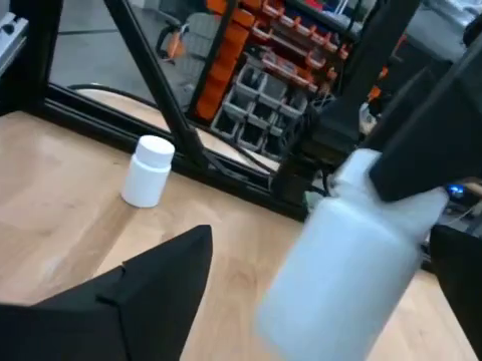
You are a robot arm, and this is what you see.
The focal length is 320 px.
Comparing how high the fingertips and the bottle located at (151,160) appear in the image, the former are lower.
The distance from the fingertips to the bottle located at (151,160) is 10 inches.
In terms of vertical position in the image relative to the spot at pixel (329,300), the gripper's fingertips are further up.
